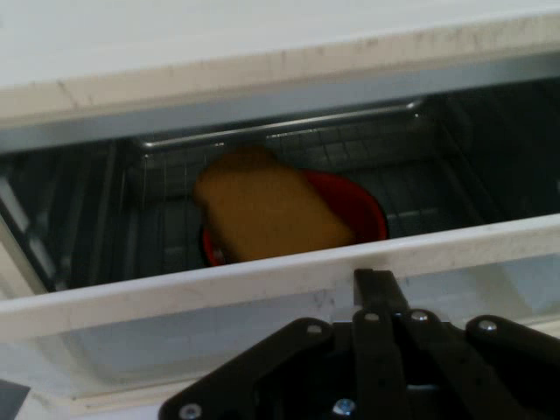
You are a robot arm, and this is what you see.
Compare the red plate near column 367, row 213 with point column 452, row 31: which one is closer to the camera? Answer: point column 452, row 31
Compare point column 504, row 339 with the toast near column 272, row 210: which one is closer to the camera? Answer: point column 504, row 339
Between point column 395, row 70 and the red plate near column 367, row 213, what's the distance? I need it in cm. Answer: 20.9 centimetres
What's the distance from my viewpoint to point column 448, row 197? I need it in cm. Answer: 53.3 centimetres
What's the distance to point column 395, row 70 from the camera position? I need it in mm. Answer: 252 millimetres
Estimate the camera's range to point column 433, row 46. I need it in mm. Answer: 247 millimetres
